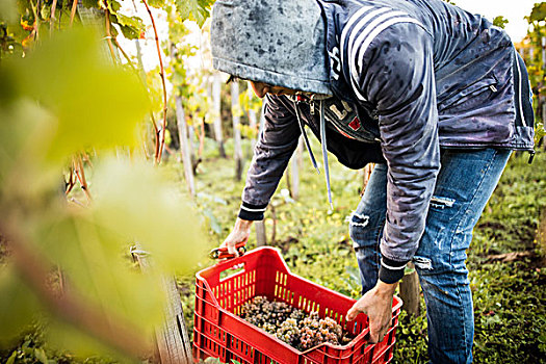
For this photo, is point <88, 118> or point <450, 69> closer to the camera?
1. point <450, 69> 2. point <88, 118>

2

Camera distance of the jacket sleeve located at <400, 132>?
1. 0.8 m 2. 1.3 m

2

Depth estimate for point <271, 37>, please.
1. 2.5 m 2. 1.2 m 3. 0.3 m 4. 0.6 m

2

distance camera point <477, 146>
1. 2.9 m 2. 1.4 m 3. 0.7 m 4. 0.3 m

2

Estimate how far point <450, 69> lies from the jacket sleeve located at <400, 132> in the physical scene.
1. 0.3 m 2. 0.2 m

1

